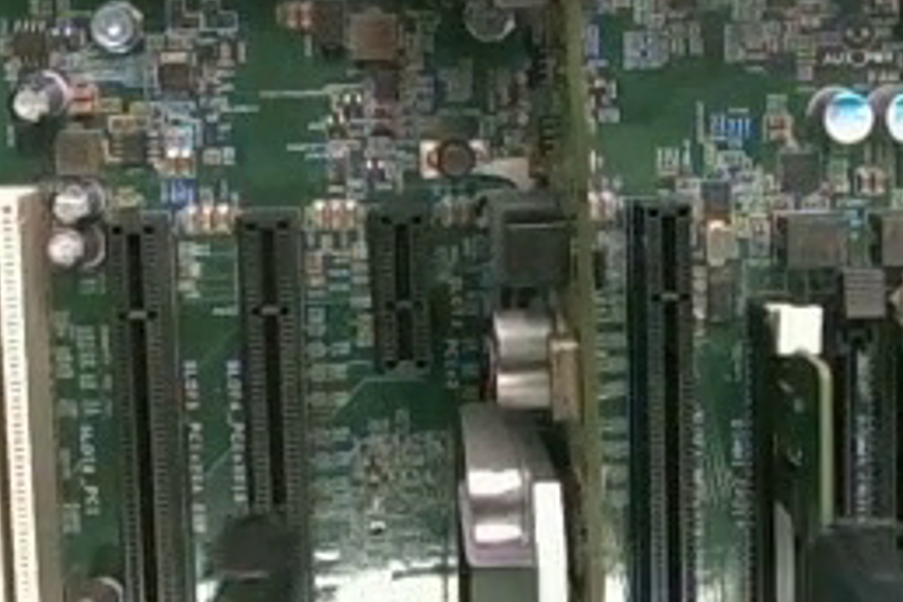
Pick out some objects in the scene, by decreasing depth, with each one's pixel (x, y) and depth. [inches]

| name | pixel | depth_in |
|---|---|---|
| black expansion slot | [400, 239] | 8.5 |
| black expansion slot | [267, 243] | 8.5 |
| blue silver capacitor | [841, 117] | 8.4 |

